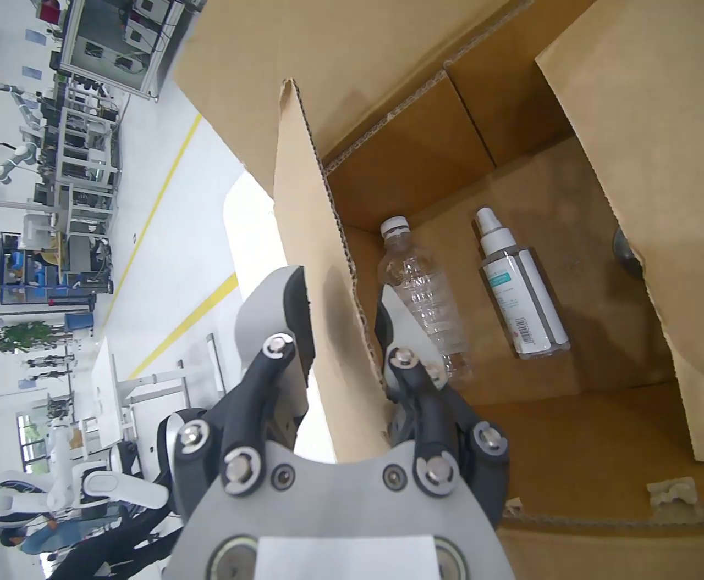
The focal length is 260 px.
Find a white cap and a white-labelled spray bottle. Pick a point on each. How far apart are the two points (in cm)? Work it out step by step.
White cap: pixel (395, 225), depth: about 28.1 cm
White-labelled spray bottle: pixel (522, 300), depth: about 21.2 cm
Gap across the image: about 12.0 cm
Depth gap = 28.1 - 21.2 = 6.9 cm
Distance = sqrt(gap across the image^2 + depth gap^2) = sqrt(12.0^2 + 6.9^2) = 13.8 cm
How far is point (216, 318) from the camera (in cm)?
187.2
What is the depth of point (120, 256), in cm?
367.8
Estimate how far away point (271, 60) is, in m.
0.16
